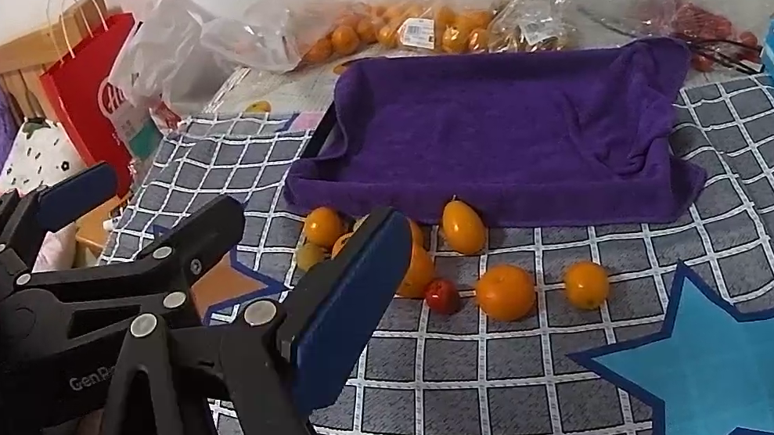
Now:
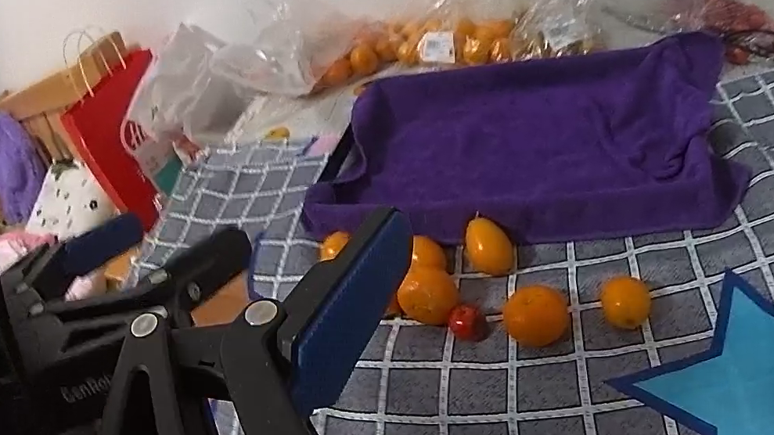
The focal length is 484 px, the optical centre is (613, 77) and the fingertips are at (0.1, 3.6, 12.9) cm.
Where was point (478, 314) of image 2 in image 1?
[452, 290]
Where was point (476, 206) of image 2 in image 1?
[453, 190]
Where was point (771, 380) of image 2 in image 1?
[715, 363]
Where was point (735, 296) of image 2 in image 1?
[685, 286]
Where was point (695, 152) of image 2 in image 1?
[656, 152]
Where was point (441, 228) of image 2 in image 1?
[419, 208]
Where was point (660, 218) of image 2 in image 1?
[621, 211]
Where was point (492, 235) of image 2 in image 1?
[467, 217]
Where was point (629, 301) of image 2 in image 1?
[590, 284]
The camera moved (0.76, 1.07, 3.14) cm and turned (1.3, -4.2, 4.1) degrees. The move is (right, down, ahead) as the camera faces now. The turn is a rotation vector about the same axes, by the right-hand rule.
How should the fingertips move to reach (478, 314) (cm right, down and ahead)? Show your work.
In image 1: (452, 290)
Lens distortion: large, but it has little effect on this depth
Corrected for the turn = (452, 290) rotated by (-1.3, 4.2, -4.1) degrees = (505, 308)
Disparity in x = 505 − 478 = 27 px
Pixels from centre = 505 − 613 = -108 px
Depth = (focal length × move right − pixels from centre × move ahead) / disparity = (484 × 0.76 − (-108) × 3.14) / 27 = (367.84 − (-339.12)) / 27 = 706.96 / 27 = 26.2 cm
Right of the camera ≈ -8.3 cm
Down from the camera ≈ 14.5 cm
Offset = (right, down, depth) − fingertips = (-8.3, 14.5, 26.2) − (0.1, 3.6, 12.9) = (-8.4, 10.9, 13.3) cm
Is that point where the fingertips would close? no
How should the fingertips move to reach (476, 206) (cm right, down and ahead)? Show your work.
In image 1: (453, 190)
Lens distortion: small
Corrected for the turn = (453, 190) rotated by (-1.3, 4.2, -4.1) degrees = (499, 209)
Disparity in x = 499 − 476 = 23 px
Pixels from centre = 499 − 613 = -114 px
Depth = (focal length × move right − pixels from centre × move ahead) / disparity = (484 × 0.76 − (-114) × 3.14) / 23 = (367.84 − (-357.96)) / 23 = 725.8 / 23 = 31.6 cm
Right of the camera ≈ -9.5 cm
Down from the camera ≈ 9.0 cm
Offset = (right, down, depth) − fingertips = (-9.5, 9.0, 31.6) − (0.1, 3.6, 12.9) = (-9.6, 5.4, 18.7) cm
Is that point where the fingertips would close? no
